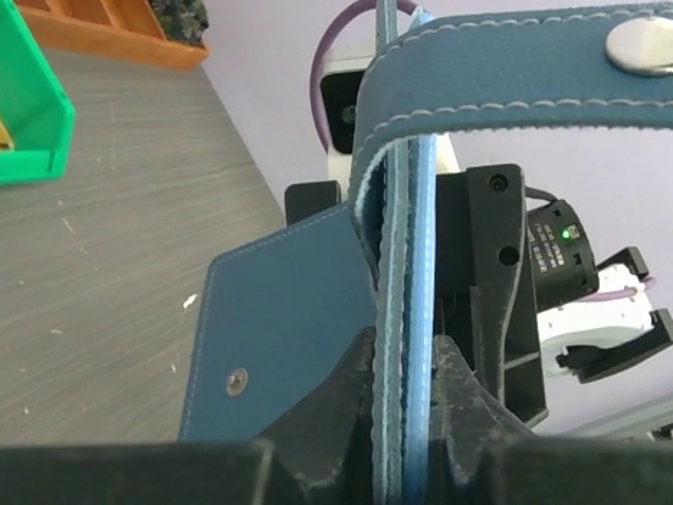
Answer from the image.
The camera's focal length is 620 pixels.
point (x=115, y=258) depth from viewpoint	66 cm.
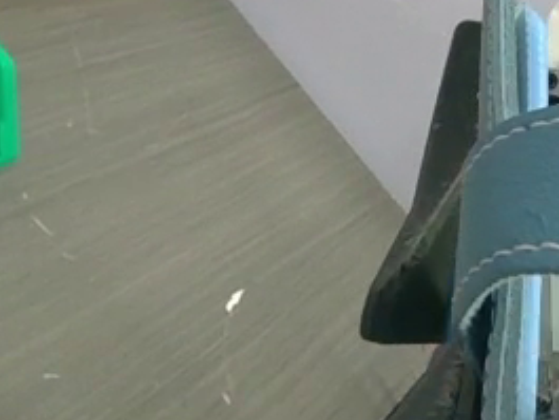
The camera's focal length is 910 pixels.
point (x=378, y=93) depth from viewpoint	95 cm.
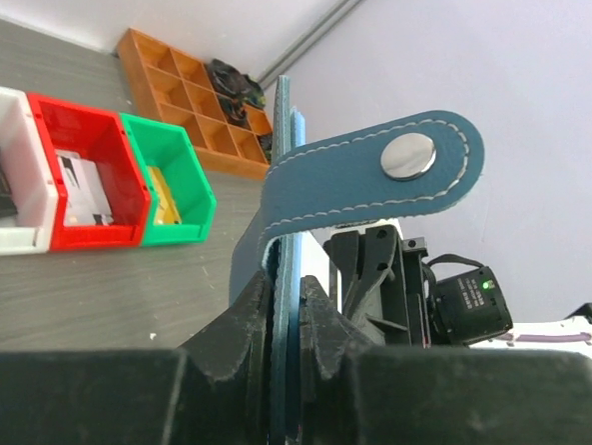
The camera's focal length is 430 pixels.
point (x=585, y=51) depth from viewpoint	75 cm.
